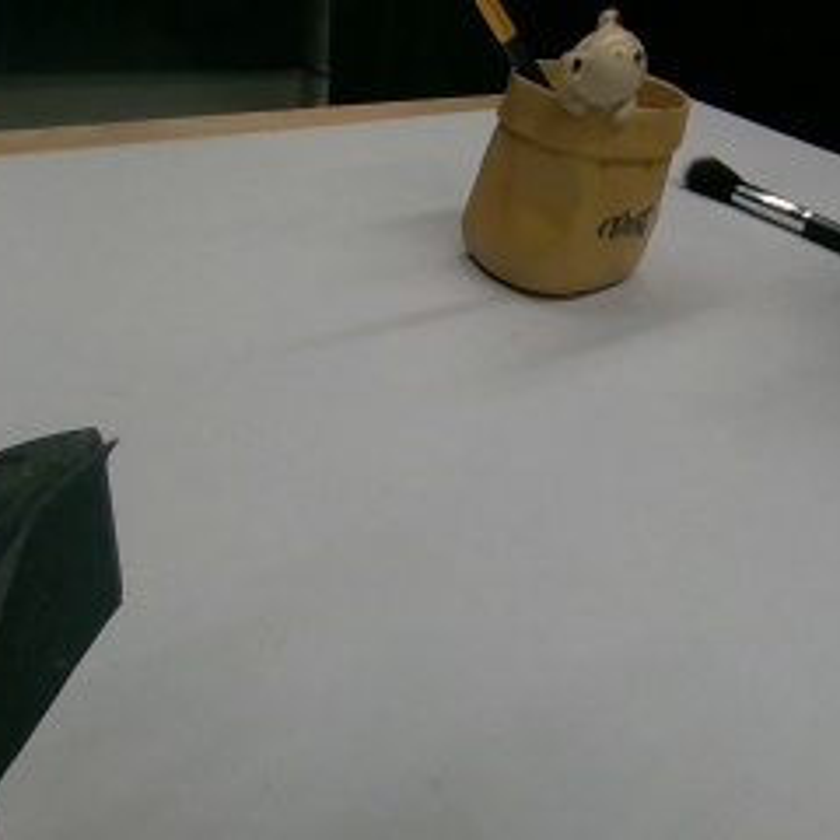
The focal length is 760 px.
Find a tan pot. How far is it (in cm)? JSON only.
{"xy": [568, 183], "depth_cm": 28.9}
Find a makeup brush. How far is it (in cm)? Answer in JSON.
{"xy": [715, 180], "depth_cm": 43.5}
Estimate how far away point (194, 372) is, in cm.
24.7
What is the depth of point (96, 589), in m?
0.078
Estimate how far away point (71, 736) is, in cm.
14.7
